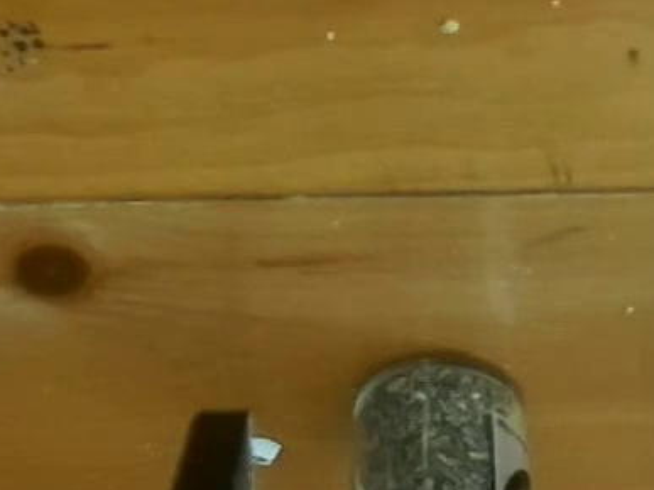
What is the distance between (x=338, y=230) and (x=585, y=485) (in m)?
0.112

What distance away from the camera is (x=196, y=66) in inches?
9.59

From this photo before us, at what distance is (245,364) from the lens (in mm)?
304

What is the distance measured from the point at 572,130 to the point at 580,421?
9.3 cm

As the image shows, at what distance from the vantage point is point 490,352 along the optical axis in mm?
296

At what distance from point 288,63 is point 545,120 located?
0.172 feet

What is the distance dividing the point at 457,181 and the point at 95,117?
0.075 metres

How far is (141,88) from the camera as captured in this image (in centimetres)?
24.8

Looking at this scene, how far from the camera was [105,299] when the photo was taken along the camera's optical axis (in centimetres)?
29.1

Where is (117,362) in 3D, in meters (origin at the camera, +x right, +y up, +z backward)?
(-0.052, -0.029, -0.306)

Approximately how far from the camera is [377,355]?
0.298 m

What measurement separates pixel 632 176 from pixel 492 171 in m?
0.029

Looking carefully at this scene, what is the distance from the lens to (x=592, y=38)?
0.233 meters

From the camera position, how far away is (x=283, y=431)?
32.1cm

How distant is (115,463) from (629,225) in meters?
0.154

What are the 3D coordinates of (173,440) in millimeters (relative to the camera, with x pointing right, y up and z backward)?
(-40, -52, -326)

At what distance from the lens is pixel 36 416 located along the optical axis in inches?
12.70

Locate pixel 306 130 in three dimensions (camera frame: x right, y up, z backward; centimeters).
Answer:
(-0.4, 2.3, -25.2)
